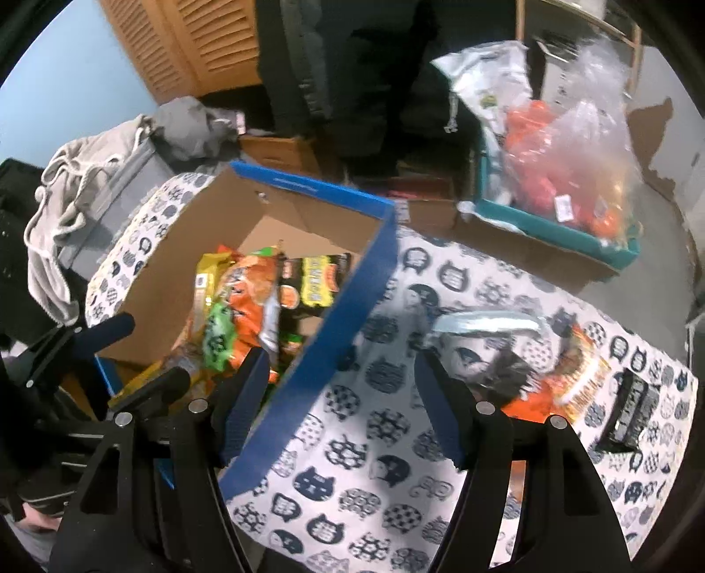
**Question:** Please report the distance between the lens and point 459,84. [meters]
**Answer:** Its depth is about 0.313 m.

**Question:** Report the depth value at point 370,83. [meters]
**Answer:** Roughly 0.366 m.

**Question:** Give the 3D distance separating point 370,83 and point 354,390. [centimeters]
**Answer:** They're about 46.0 cm apart.

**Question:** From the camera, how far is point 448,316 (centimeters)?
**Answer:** Around 25.0 cm.

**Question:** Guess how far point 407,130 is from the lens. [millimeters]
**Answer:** The depth is 495 mm.

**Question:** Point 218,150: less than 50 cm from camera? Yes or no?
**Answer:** no

